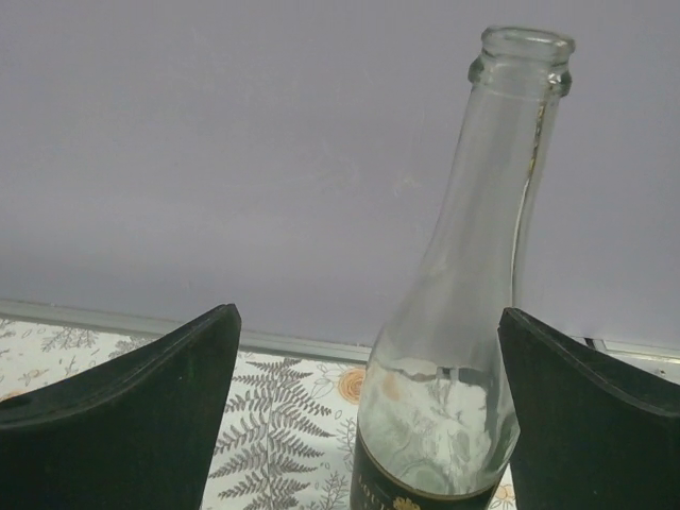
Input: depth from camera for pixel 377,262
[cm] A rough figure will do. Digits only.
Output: 45
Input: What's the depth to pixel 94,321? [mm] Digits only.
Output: 452
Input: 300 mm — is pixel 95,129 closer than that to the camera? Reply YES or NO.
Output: NO.
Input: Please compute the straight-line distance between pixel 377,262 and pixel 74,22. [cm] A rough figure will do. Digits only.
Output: 32
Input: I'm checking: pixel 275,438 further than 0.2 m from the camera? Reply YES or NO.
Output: YES.
